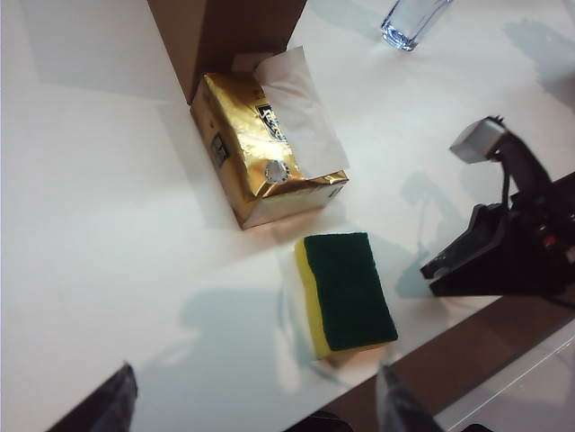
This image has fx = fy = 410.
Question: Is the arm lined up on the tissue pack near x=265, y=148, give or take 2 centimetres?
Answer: No.

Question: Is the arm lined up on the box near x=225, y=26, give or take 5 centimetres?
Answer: No.

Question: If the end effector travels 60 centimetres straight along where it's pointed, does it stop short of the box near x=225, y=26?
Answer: No.

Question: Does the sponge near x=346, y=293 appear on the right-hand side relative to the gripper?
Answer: Yes.

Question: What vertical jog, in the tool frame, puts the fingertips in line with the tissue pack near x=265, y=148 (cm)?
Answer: 4 centimetres down.

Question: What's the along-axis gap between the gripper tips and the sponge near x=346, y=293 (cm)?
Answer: 22 centimetres.

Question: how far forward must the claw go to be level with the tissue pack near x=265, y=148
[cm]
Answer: 27 centimetres.

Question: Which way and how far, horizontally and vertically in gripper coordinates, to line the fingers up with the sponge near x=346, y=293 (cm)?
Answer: 5 centimetres right, then 15 centimetres down.

